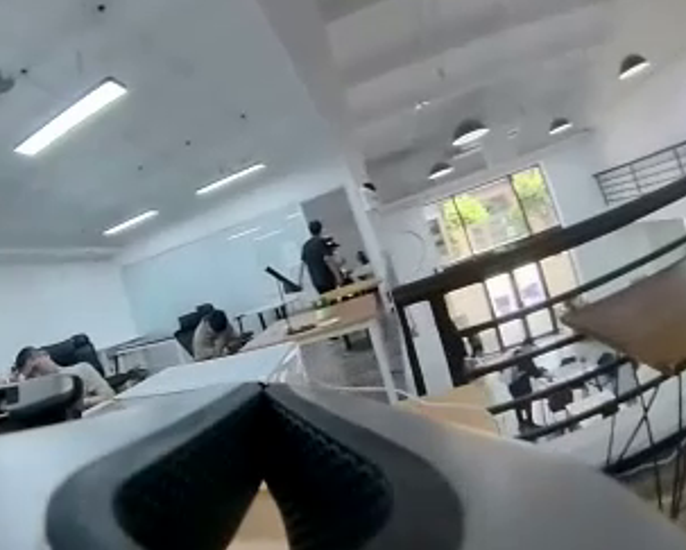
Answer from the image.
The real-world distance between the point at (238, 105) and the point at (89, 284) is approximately 4.31 m.
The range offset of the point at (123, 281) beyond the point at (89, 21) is 4.07 m.
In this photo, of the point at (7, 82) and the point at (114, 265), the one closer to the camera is the point at (7, 82).
